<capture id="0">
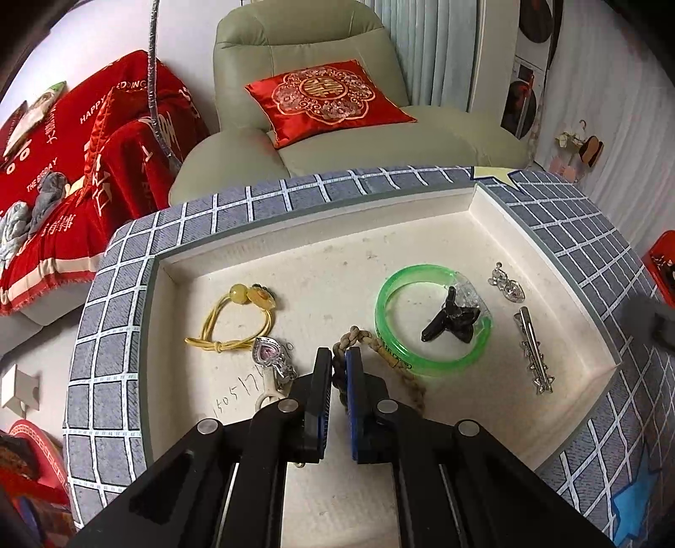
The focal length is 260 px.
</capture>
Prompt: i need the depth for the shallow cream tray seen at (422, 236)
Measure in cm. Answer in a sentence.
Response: The shallow cream tray seen at (422, 236) sits 21.0 centimeters from the camera.

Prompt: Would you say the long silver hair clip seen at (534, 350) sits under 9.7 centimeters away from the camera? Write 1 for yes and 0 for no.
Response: 0

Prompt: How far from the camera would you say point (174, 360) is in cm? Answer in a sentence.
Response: In this image, the depth of point (174, 360) is roughly 13.9 centimeters.

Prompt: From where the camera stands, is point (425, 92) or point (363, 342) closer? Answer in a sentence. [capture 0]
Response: Looking at point (425, 92) and point (363, 342), what sits nearer the lens is point (363, 342).

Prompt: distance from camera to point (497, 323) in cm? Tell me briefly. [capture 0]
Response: Point (497, 323) is at a depth of 15.7 centimeters.

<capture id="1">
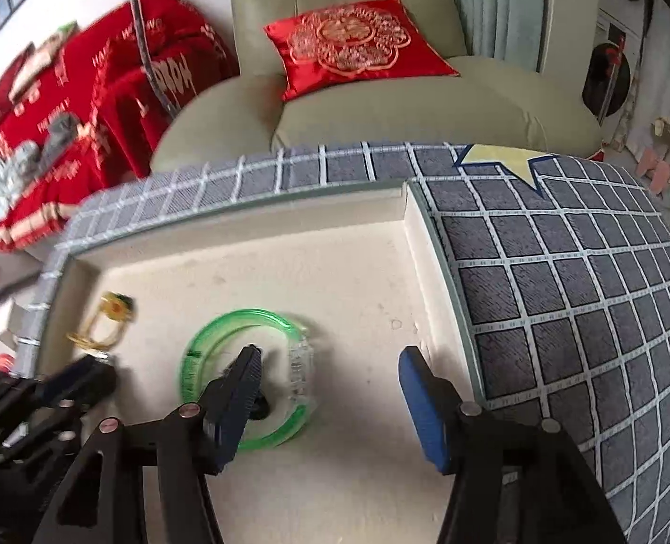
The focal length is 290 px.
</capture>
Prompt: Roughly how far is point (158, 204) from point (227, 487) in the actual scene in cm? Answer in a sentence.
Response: Measured point to point, point (158, 204) and point (227, 487) are 25.6 centimeters apart.

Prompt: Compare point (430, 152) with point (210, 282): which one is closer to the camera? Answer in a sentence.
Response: Between point (430, 152) and point (210, 282), the one closer to the camera is point (210, 282).

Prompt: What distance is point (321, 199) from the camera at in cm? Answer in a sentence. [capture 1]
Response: From where the picture was taken, point (321, 199) is about 17.2 centimeters away.

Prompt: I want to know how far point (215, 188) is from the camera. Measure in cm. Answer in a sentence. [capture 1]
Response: Seen from the camera, point (215, 188) lies at a depth of 24.4 centimeters.

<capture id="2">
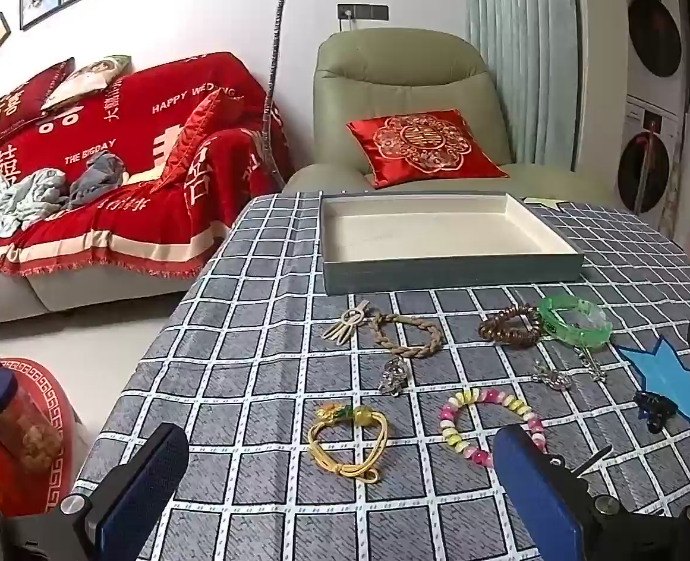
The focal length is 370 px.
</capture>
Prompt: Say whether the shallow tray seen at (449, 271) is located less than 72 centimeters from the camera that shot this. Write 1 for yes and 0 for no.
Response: 1

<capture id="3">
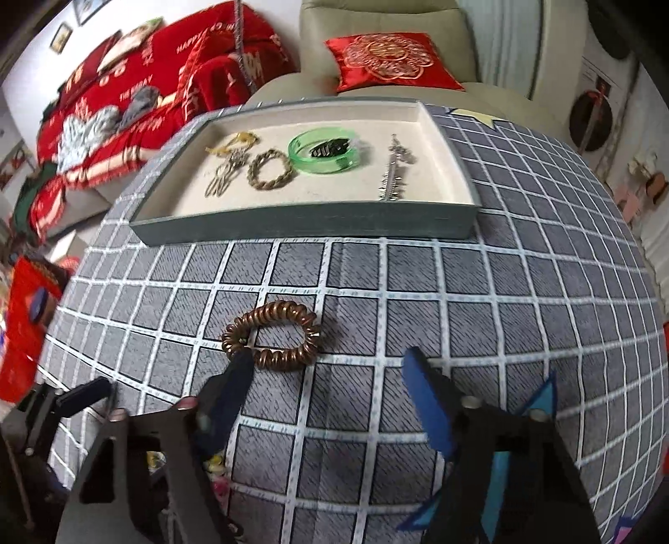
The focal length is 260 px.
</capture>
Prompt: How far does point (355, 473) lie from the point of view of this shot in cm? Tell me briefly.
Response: The camera is separated from point (355, 473) by 10.8 centimeters.

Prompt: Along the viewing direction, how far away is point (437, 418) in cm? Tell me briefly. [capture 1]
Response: Measured from the camera, point (437, 418) is 6.9 centimeters away.

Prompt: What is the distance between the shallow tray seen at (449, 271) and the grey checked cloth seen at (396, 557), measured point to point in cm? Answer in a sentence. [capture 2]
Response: The shallow tray seen at (449, 271) and the grey checked cloth seen at (396, 557) are 26.0 centimeters apart.

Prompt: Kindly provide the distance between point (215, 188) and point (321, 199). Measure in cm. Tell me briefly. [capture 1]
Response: Point (215, 188) and point (321, 199) are 12.8 centimeters apart.

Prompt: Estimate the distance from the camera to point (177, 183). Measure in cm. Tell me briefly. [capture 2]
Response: Measured from the camera, point (177, 183) is 107.6 centimeters away.

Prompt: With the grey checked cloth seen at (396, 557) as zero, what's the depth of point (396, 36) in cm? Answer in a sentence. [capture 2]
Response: The depth offset of point (396, 36) relative to the grey checked cloth seen at (396, 557) is 110.5 centimeters.

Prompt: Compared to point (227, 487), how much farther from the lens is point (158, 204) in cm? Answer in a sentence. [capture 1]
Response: Point (158, 204) is farther from the camera than point (227, 487) by 13.7 centimeters.

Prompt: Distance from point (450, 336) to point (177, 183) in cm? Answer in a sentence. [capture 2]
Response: The actual distance between point (177, 183) and point (450, 336) is close to 106.8 centimeters.

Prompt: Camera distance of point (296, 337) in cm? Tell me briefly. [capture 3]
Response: The depth of point (296, 337) is 15.1 centimeters.

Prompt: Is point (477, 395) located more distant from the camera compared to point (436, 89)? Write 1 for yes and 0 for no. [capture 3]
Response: 0

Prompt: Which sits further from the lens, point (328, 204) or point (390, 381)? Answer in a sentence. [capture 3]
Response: Of point (390, 381) and point (328, 204), the camera is farther from point (328, 204).

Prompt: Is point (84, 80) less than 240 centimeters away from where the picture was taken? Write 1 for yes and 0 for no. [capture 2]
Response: 1

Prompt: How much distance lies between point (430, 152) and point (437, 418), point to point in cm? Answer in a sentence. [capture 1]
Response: The real-world distance between point (430, 152) and point (437, 418) is approximately 23.1 centimeters.

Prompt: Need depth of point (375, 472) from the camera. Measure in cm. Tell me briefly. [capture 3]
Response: The camera is separated from point (375, 472) by 10.8 centimeters.

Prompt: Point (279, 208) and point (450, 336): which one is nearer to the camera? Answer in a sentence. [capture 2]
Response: Looking at point (279, 208) and point (450, 336), the camera sits closer to point (450, 336).

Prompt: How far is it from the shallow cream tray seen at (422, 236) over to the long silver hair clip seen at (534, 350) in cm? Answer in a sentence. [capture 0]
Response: distance from the shallow cream tray seen at (422, 236) to the long silver hair clip seen at (534, 350) is roughly 12.8 centimeters

